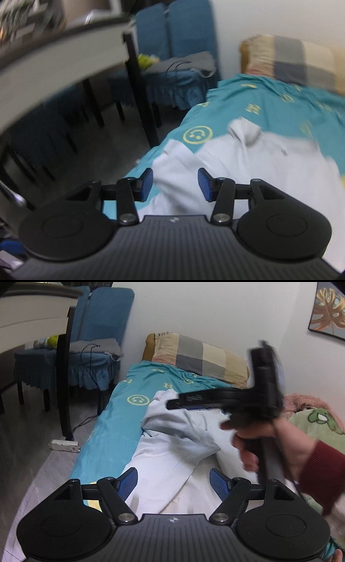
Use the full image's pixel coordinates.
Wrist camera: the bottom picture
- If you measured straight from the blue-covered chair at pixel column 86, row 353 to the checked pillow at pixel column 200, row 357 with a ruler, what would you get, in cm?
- 71 centimetres
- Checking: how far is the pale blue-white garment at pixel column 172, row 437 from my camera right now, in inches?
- 13 inches
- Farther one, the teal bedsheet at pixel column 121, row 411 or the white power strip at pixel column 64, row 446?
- the white power strip
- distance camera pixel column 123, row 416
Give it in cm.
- 42 centimetres
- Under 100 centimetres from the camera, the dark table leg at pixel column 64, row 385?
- yep
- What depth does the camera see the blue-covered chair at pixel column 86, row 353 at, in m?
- 0.76 metres
